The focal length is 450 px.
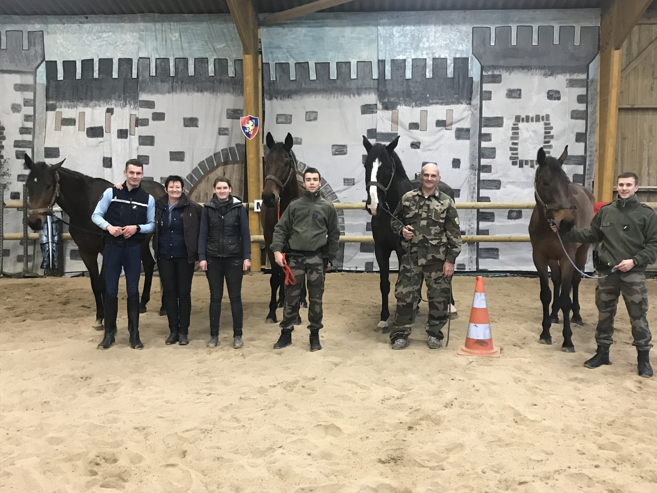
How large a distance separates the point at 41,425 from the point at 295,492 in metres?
1.68

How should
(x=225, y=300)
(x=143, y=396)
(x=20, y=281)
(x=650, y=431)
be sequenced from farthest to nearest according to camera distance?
(x=20, y=281), (x=225, y=300), (x=143, y=396), (x=650, y=431)

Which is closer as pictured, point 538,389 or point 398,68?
point 538,389

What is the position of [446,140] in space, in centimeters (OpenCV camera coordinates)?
(207, -186, 784)

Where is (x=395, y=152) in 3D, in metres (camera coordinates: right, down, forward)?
(0.72, -1.00, 4.79)

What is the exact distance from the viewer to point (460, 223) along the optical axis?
7934 millimetres

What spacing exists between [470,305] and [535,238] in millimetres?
1569

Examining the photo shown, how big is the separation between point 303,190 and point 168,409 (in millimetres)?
2526

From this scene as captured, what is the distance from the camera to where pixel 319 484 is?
2096 millimetres

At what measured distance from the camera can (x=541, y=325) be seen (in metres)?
4.77

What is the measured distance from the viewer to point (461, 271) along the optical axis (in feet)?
26.1

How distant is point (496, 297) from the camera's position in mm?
6168

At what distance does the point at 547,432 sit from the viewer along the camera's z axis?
101 inches

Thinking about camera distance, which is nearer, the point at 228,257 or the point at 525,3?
the point at 228,257

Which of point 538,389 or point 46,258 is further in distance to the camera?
point 46,258

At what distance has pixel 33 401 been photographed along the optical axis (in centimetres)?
299

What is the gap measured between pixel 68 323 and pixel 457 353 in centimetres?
410

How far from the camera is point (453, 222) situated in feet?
12.9

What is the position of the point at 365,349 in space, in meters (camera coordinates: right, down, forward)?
(0.34, 0.94, 4.05)

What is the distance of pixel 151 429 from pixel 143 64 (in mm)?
7240

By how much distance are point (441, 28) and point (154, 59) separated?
201 inches

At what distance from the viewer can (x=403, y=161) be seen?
7.86m

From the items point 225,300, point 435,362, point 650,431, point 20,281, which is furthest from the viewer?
point 20,281
